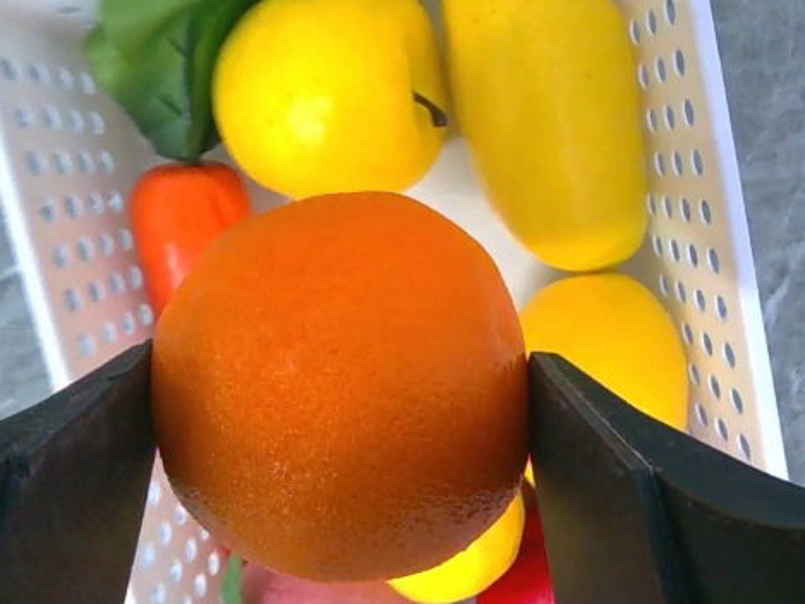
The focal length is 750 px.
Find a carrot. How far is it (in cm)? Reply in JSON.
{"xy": [186, 198], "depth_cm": 25.6}
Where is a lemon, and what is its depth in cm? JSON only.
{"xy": [594, 318], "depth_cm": 24.5}
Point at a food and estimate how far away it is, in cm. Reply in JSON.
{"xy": [342, 361], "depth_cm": 11.7}
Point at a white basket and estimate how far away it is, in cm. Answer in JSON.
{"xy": [69, 153], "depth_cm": 25.2}
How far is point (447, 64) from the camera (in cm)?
24.2
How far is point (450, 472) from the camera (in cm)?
12.1
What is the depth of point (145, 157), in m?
0.300
